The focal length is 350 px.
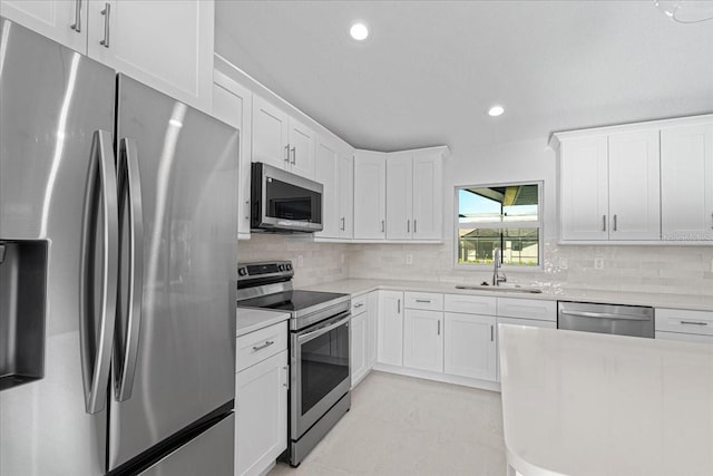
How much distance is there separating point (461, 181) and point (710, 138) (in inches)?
78.2

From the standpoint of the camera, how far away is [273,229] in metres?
2.41

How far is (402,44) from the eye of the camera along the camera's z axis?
1.94 metres

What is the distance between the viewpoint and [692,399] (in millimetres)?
907

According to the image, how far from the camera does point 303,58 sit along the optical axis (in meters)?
2.08

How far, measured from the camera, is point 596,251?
3.35 meters

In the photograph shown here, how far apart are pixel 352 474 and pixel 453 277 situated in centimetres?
235

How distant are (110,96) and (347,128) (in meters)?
2.53

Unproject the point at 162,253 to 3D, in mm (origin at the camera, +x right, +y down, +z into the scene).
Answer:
(-591, 47, 1062)

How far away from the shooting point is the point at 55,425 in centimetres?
80

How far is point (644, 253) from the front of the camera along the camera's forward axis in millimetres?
3189

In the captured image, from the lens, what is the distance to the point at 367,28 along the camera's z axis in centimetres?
180

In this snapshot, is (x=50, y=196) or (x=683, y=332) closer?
(x=50, y=196)

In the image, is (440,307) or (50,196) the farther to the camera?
(440,307)

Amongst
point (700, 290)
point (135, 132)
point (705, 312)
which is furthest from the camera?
point (700, 290)

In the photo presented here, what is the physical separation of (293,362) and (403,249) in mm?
2375

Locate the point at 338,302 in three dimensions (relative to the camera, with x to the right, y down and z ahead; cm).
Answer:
(-14, 48, 257)

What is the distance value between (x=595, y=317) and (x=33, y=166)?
3.37 metres

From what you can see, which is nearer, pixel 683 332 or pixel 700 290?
pixel 683 332

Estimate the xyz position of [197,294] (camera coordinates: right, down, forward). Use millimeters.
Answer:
(-542, 194, 1192)

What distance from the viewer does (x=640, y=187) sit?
2.96 metres

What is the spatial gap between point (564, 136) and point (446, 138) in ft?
3.48

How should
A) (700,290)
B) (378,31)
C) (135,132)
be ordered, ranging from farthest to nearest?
(700,290) > (378,31) > (135,132)
